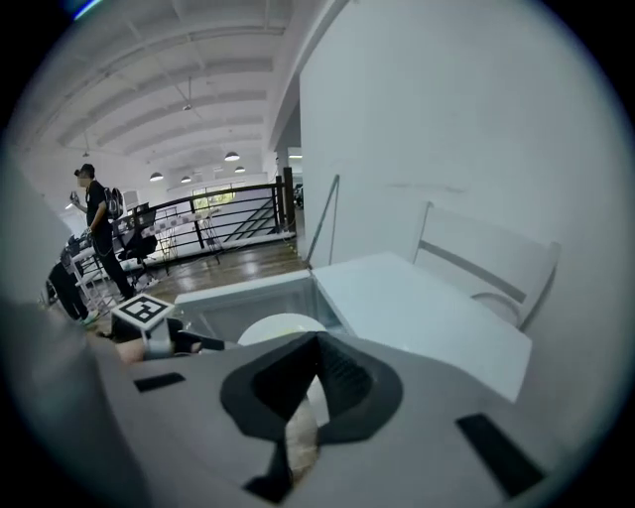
What's the distance to the spot at (x=184, y=259) from the camera position in mm? Answer in JSON. Answer: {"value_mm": 2117}
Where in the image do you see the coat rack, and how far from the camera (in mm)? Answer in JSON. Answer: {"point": null, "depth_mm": null}
Depth of the spot at (x=318, y=157) from the viewer in mm? Answer in JSON. Answer: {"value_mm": 977}
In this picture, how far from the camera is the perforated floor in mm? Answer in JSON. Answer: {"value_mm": null}
